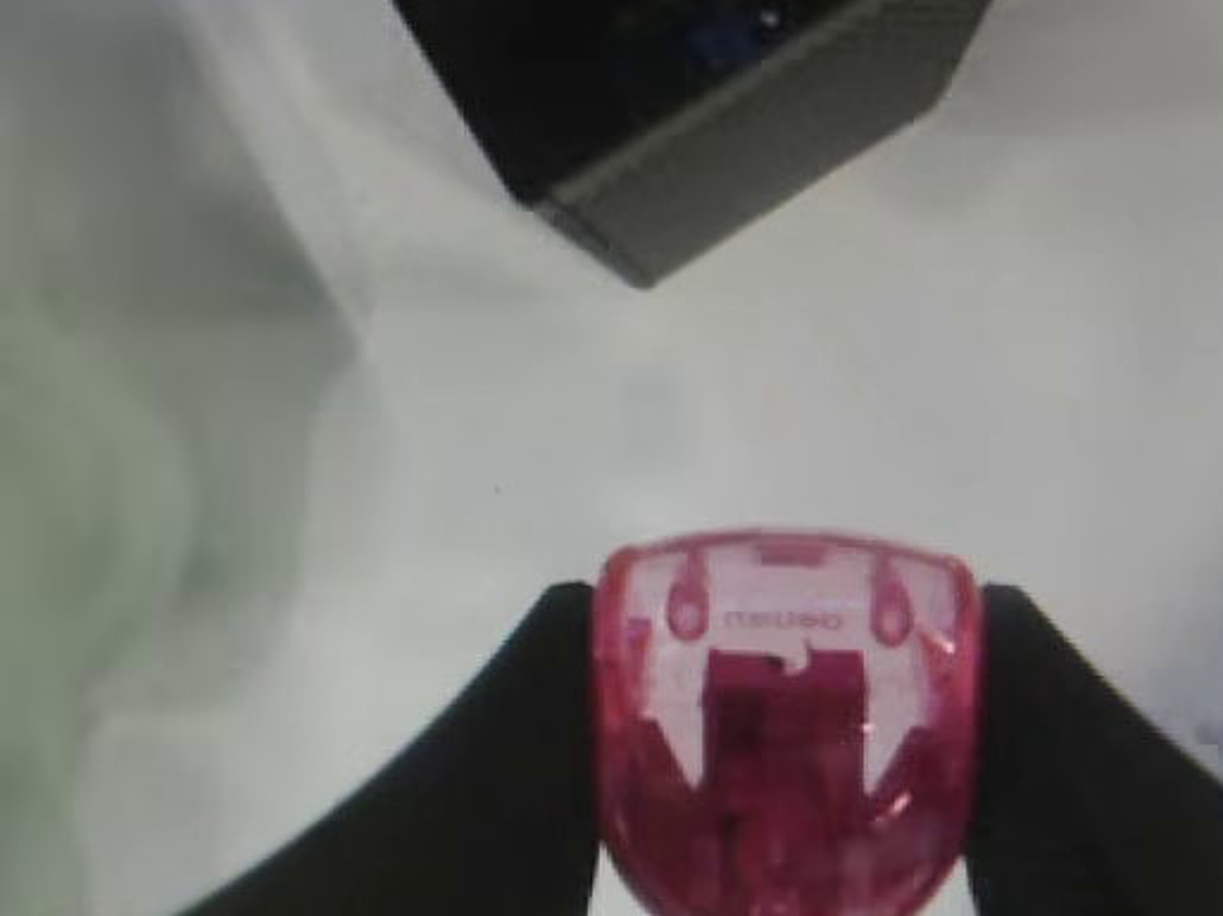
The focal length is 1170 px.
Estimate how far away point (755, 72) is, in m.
0.13
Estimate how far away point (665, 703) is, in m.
0.10
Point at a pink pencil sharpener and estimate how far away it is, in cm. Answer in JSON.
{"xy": [786, 674], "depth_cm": 10.4}
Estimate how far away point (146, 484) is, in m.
0.23
